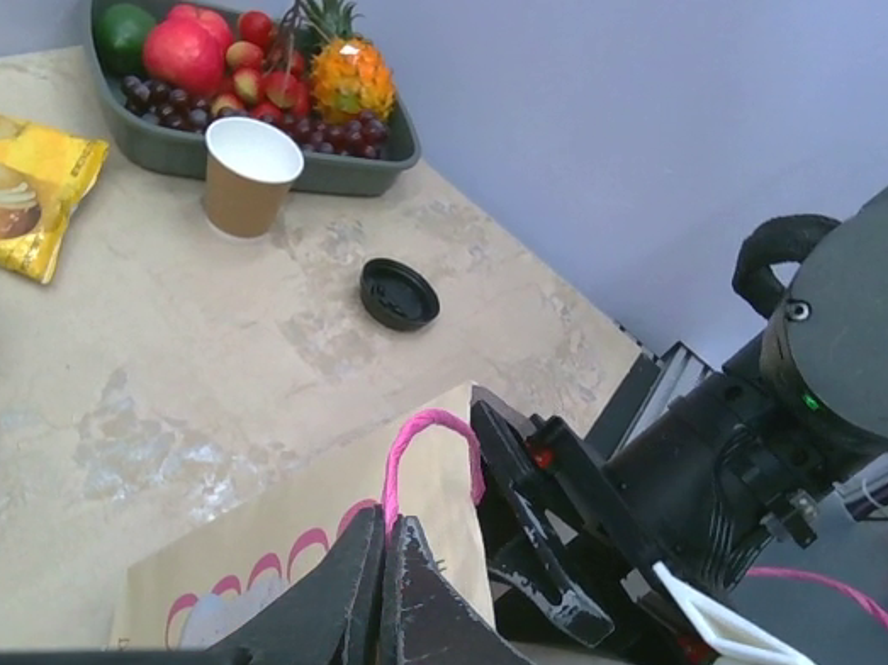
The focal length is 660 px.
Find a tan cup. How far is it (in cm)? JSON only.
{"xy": [255, 162], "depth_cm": 59.9}
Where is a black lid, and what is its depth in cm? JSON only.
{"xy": [399, 297], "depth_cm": 70.7}
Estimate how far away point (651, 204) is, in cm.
81.4
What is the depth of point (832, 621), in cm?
70.7
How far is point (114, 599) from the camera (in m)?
0.43
